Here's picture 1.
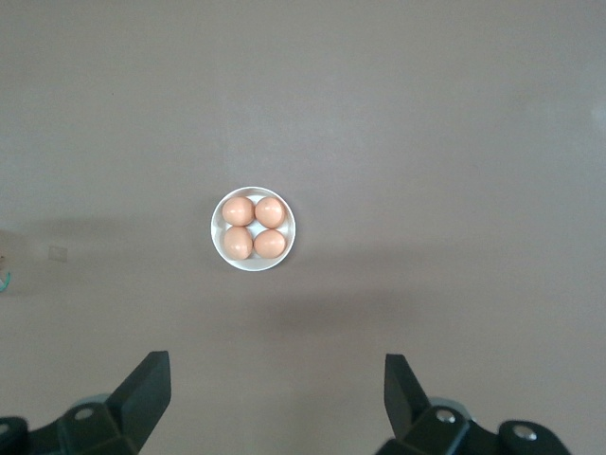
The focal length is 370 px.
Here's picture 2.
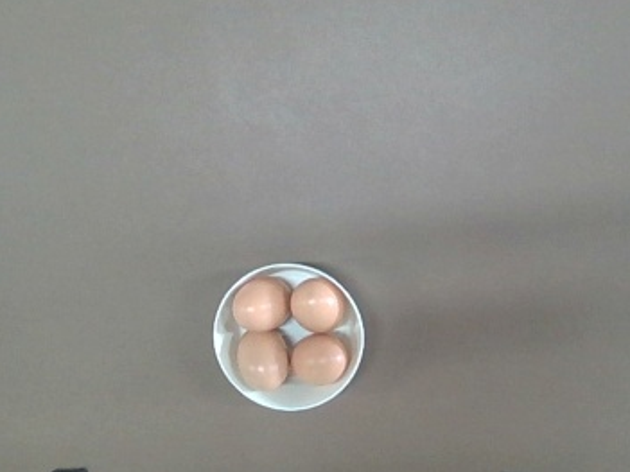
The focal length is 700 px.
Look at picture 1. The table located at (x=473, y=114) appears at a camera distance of 53.6 cm.
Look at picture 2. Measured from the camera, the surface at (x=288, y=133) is 57.2 cm away.
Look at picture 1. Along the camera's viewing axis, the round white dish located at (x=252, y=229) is 54.0 cm out.
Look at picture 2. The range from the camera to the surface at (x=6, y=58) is 58.9 cm.
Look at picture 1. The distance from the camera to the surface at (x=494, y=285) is 56.3 cm.
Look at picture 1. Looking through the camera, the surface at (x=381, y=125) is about 54.1 cm away.
